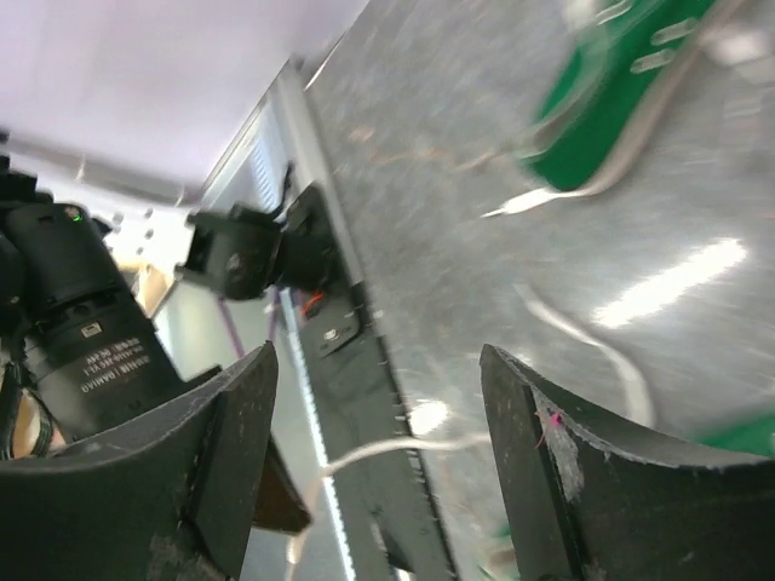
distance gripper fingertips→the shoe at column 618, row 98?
22.6cm
